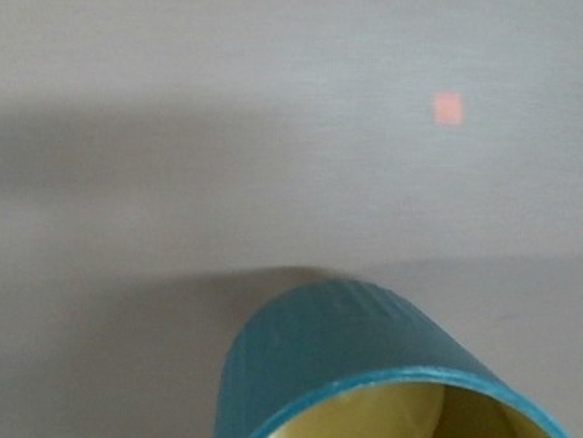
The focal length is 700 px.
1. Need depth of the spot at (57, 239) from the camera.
I'd estimate 23.8 centimetres.
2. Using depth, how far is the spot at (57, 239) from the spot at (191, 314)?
Close to 5.3 centimetres.
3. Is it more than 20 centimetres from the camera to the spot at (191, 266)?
Yes.
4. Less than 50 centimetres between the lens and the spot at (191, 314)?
Yes.
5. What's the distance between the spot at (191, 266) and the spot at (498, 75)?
They're about 12.3 centimetres apart.
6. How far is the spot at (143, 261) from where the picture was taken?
It's roughly 24.1 centimetres from the lens.
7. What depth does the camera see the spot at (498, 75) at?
The spot at (498, 75) sits about 24.3 centimetres away.
